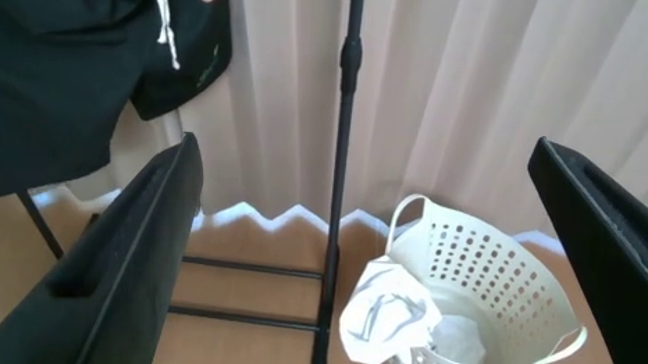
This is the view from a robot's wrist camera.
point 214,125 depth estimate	1233 mm
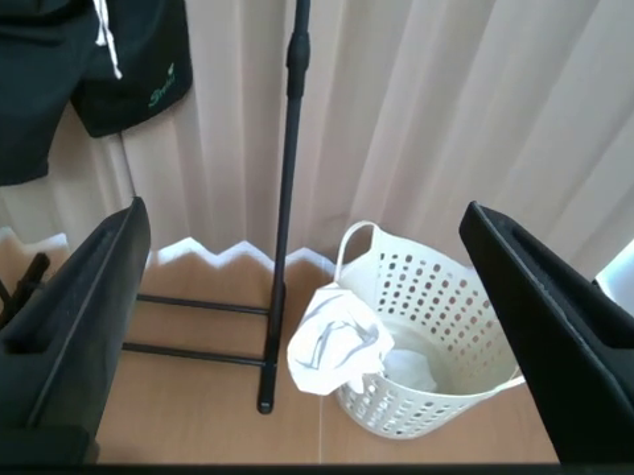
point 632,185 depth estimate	1163 mm
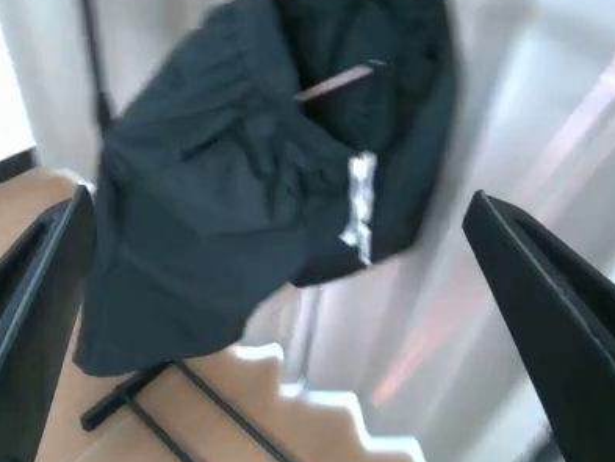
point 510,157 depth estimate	717 mm
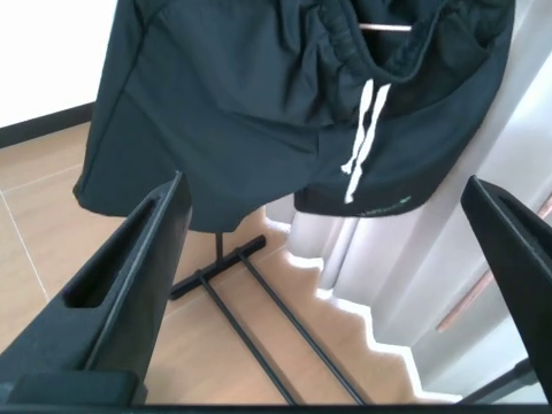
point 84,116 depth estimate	1800 mm
